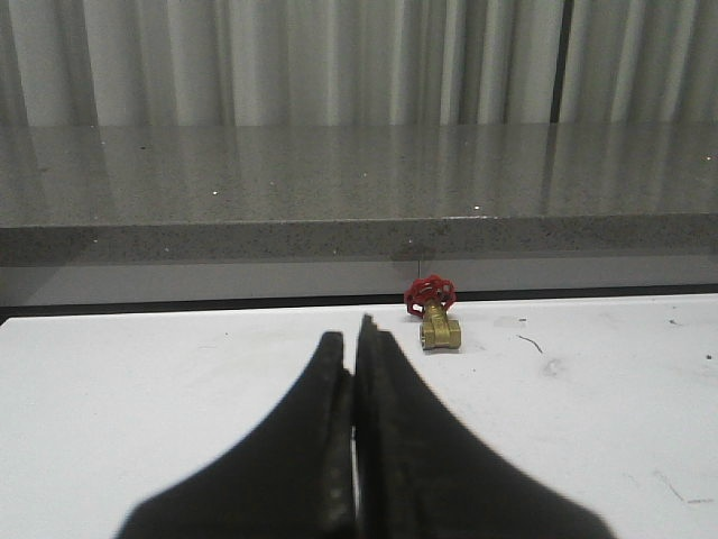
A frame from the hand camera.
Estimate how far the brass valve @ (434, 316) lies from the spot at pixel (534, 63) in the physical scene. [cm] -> roughly 81.3 cm
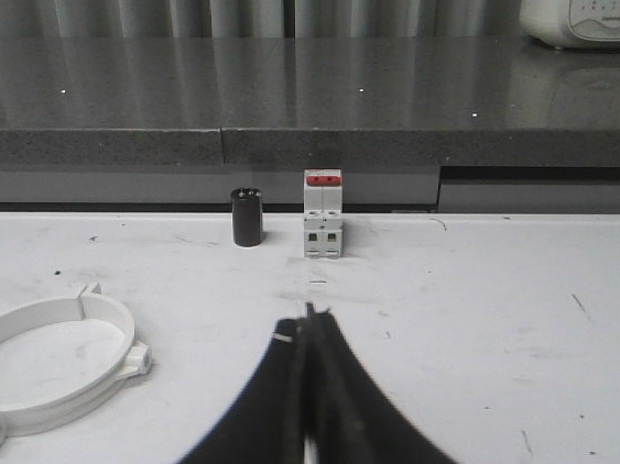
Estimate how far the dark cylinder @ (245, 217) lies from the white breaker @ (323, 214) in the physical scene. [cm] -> roughly 7.6 cm
